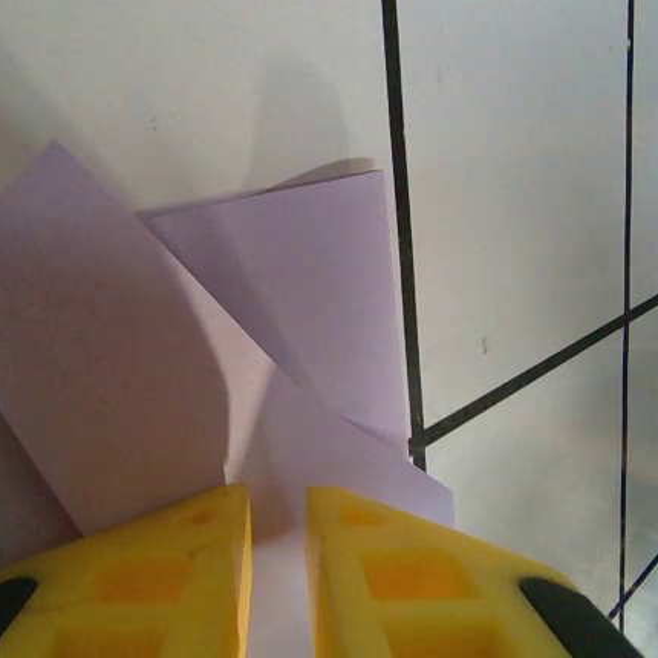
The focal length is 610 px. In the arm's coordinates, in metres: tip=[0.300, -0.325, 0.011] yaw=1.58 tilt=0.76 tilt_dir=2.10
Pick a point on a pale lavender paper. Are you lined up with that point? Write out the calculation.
Pale lavender paper: at (294, 260)
Where the gripper would land if lowered vertically: (256, 505)
Gap right in the image: about 0.007 m
Gap up in the image: about 0.039 m
Image right, in the arm's axes = (cos(yaw), sin(yaw)) = (cos(1.58), sin(1.58)) = (-0.009, 1.000)
Image up, in the arm's axes = (-sin(yaw), cos(yaw)) = (-1.000, -0.009)
Move = gap right * image right + gap up * image up = 0.007 * (-0.009, 1.000) + 0.039 * (-1.000, -0.009) = (-0.039, 0.007) m
Target = tip + move = (0.300, -0.325) + (-0.039, 0.007) = (0.261, -0.318) m
Length of the move = sqrt((-0.039)^2 + 0.007^2) = 0.040 m
Lined up (within 0.02 m)? 0.040 >= 0.02, so no
